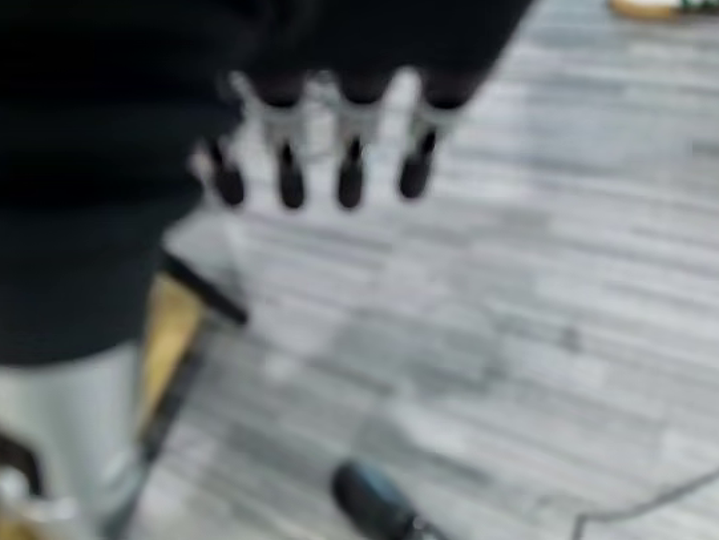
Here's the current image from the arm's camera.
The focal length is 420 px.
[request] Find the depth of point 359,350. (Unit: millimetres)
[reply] 665 millimetres
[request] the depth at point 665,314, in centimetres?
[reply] 62.5 centimetres
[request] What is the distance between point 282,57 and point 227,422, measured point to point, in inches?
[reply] 25.4 inches
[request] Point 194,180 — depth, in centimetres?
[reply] 8.1 centimetres
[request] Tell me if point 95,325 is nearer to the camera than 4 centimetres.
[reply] No
